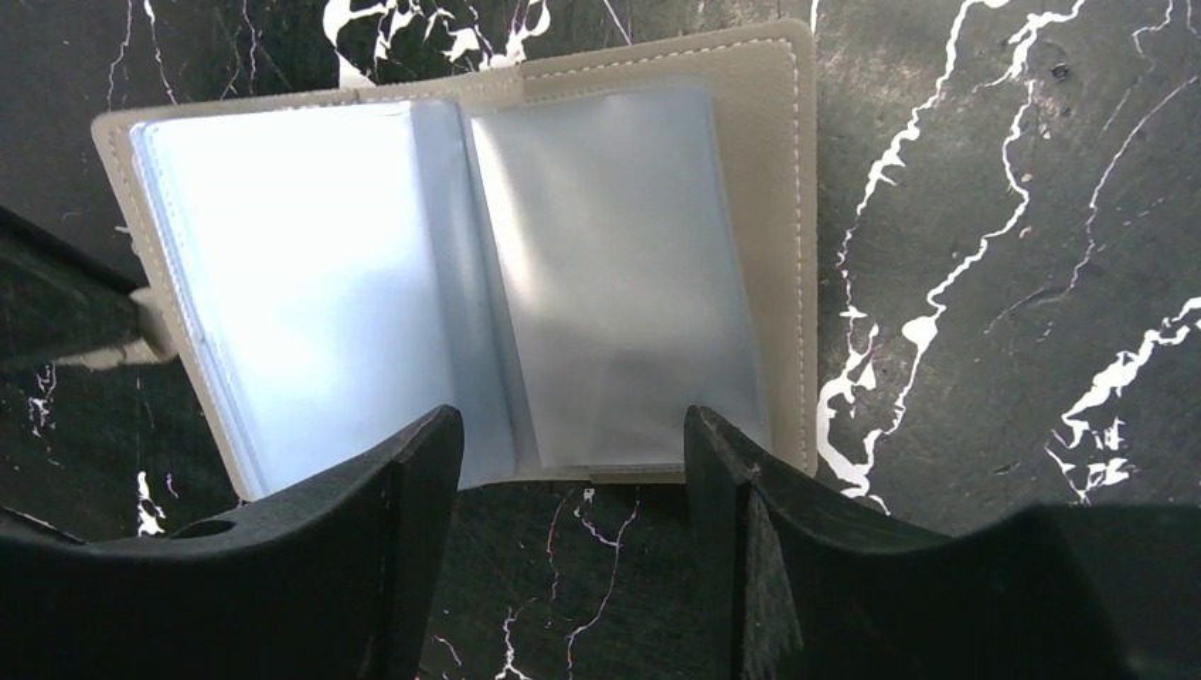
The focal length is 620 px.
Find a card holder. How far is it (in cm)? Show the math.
Pixel: (465, 241)
Opposite edges: (451, 79), (505, 479)
Size in the image = sqrt((505 - 451)**2 + (479 - 79)**2) = 404 px
Actual size ~ 10.1 cm
Depth = focal length * actual size / size in the image = 620 * 10.1 / 404 = 15.5 cm
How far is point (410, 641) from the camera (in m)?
0.106
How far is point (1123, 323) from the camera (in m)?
0.127
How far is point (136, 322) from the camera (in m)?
0.164
